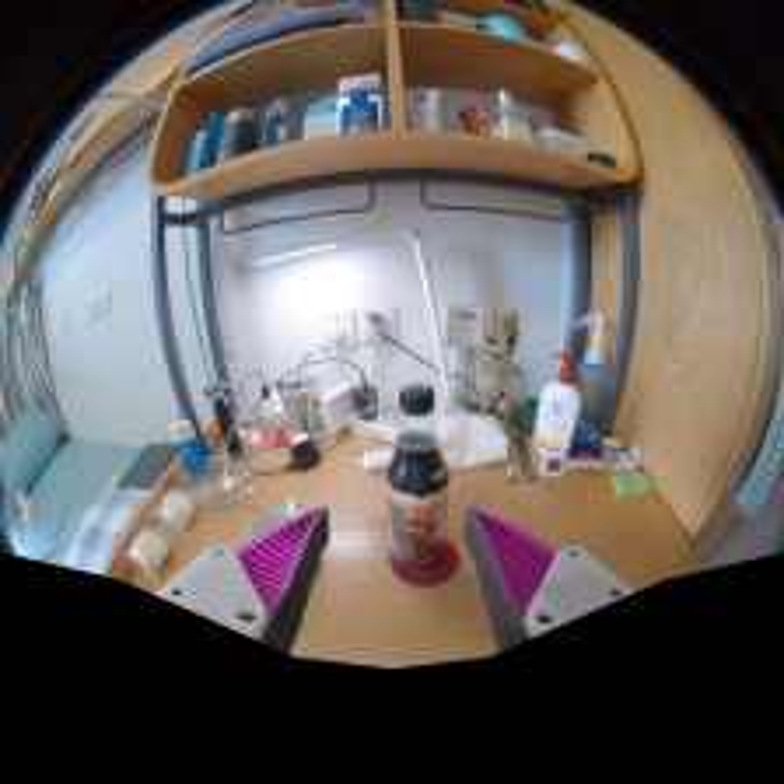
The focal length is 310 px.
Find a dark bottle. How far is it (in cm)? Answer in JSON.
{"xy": [418, 474], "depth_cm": 26.9}
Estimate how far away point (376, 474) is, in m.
0.520
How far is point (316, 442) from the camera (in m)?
0.614
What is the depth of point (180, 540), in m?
0.356
